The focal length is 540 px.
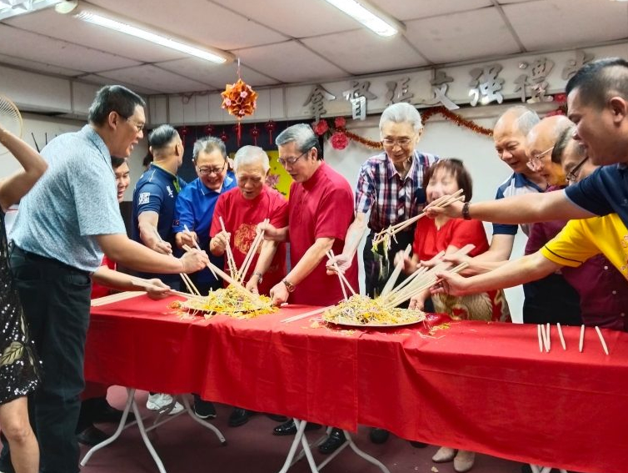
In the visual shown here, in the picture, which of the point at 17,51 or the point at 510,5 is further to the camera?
the point at 17,51

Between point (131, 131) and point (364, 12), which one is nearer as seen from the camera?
point (131, 131)

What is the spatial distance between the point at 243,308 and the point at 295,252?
705mm

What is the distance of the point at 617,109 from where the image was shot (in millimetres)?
1581

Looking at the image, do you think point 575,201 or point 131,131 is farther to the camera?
point 131,131

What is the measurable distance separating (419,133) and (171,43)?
2676 millimetres

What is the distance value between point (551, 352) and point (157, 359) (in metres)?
1.64

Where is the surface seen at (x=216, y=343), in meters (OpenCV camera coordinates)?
(-0.41, 0.45, 2.29)

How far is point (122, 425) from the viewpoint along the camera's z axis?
115 inches

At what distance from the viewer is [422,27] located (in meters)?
4.46

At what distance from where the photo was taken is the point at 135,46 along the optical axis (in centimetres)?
474

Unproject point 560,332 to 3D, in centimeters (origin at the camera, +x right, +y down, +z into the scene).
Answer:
(87, 34, 195)

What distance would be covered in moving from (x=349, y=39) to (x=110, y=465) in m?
3.74

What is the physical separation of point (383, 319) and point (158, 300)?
1.36 meters

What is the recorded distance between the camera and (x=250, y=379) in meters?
2.21

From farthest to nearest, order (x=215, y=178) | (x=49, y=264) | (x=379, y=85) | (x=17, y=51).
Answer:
1. (x=379, y=85)
2. (x=17, y=51)
3. (x=215, y=178)
4. (x=49, y=264)

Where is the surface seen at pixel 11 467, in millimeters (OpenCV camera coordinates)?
(-1513, 1153, 2623)

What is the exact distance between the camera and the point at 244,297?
2.64 meters

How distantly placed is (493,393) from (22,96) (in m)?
5.39

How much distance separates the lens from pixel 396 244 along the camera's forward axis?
10.5 ft

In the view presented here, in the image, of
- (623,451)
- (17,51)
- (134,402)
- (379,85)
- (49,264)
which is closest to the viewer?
(623,451)

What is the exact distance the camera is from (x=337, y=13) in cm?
409

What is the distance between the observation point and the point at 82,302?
93.3 inches
